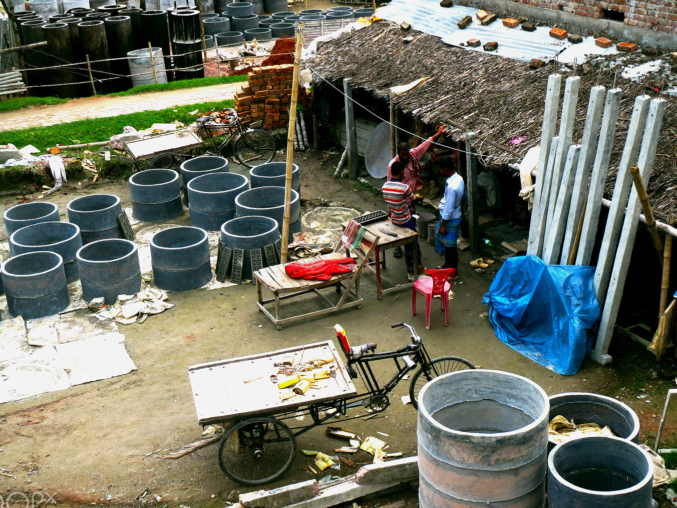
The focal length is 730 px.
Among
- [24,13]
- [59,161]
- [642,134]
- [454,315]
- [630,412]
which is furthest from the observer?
[24,13]

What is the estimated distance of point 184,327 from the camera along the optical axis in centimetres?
1013

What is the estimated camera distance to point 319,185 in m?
15.0

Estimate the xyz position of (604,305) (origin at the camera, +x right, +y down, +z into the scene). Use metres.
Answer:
(3.17, 0.62, 8.66)

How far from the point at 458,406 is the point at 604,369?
3.00 m

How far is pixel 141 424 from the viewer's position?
8.09 m

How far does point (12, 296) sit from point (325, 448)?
5500mm

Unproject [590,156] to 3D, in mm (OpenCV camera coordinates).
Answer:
(2981, -1156, 8626)

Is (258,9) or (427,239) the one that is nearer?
(427,239)

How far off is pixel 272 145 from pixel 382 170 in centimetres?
319

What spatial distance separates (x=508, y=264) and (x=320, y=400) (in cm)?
370

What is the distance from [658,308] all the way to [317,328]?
454 centimetres

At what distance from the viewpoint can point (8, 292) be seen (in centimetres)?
1039

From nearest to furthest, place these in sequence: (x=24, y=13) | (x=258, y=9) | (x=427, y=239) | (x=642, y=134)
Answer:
(x=642, y=134), (x=427, y=239), (x=24, y=13), (x=258, y=9)

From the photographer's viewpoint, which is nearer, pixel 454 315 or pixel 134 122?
pixel 454 315

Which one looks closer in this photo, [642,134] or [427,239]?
[642,134]

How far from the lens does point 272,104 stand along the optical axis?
16498 mm

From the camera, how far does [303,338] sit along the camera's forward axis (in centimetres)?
975

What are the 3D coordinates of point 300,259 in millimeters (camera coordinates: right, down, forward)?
(-596, 84, 11426)

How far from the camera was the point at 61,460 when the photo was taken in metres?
7.55

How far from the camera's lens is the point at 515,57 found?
1185 centimetres

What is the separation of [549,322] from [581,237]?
112 cm

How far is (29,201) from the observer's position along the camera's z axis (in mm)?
14859
